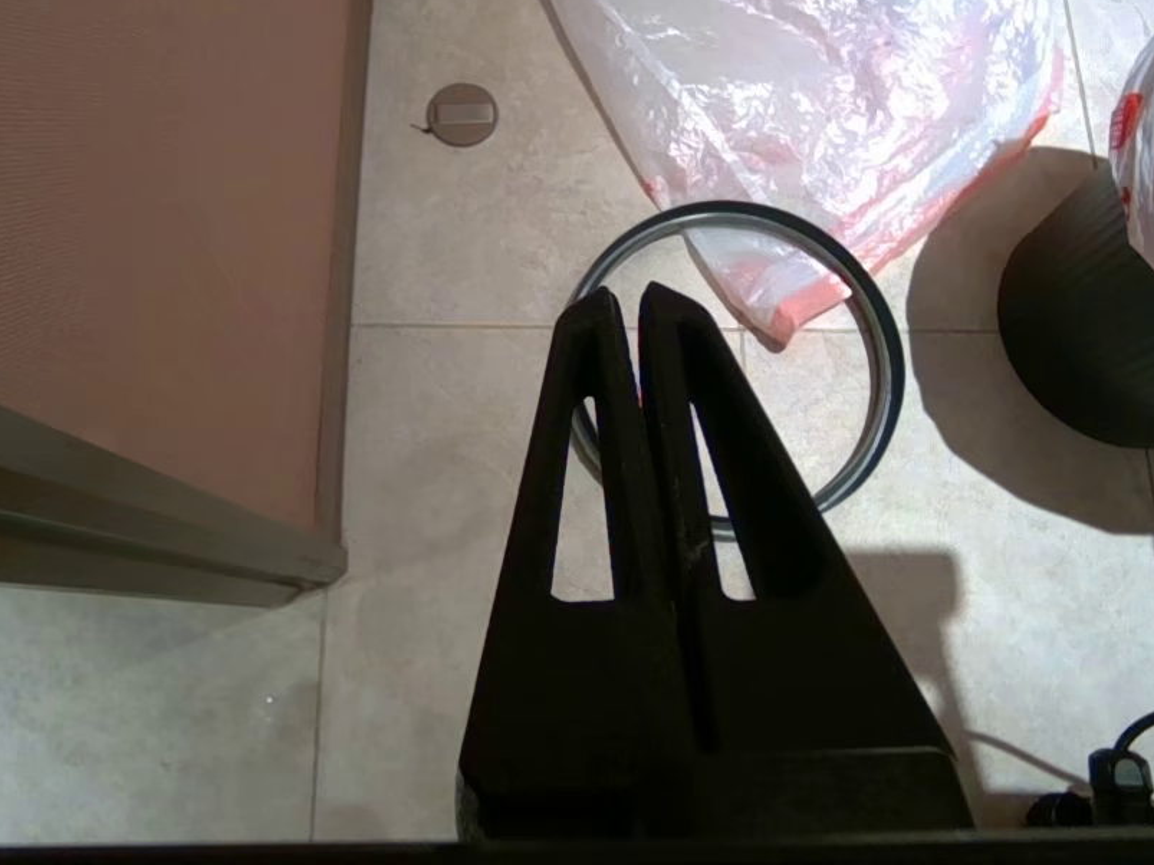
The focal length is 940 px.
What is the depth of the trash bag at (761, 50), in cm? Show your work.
True span ≈ 41.0 cm
Edges: (574, 50), (1058, 50)
Span in the image = 1058 − 574 = 484 px
Depth = focal length × true span / span in the image = 940 × 41.0 / 484 = 79.6 cm
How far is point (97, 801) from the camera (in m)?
0.639
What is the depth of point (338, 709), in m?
0.658
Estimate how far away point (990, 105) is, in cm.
77.6
